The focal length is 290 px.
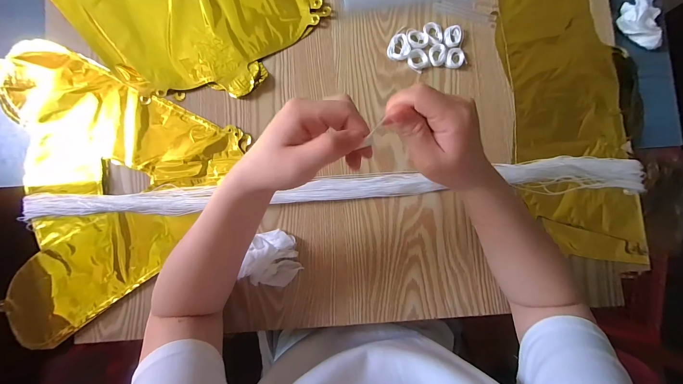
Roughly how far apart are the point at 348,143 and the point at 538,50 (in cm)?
38.0

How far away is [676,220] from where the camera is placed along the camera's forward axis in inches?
25.42

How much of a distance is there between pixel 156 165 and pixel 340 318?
1.051 ft

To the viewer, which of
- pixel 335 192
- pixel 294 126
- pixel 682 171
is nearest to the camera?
pixel 294 126

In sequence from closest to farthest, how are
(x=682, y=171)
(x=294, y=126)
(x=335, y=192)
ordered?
(x=294, y=126), (x=335, y=192), (x=682, y=171)

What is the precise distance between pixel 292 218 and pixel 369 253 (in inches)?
4.53

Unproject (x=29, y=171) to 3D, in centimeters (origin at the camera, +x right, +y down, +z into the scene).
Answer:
(-43.3, -2.9, 39.9)

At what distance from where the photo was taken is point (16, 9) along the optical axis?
45.6cm

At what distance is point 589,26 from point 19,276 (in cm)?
85.7

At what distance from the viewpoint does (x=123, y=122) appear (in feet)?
1.296

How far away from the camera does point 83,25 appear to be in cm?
39.7

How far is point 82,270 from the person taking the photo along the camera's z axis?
0.383 metres

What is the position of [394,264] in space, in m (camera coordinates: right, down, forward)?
(0.071, 0.097, 0.386)

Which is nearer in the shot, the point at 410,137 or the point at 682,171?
the point at 410,137

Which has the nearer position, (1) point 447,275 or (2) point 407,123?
(2) point 407,123

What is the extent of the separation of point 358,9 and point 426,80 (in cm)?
14.3

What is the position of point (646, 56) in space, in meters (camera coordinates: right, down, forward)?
(0.454, -0.202, 0.429)

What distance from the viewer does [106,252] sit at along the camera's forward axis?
15.14 inches

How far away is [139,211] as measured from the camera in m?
0.373

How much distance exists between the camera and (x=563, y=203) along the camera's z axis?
394 mm

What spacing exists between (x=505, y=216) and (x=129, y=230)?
18.03 inches

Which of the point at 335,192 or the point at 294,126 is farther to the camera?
the point at 335,192

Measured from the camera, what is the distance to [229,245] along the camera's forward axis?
0.279m
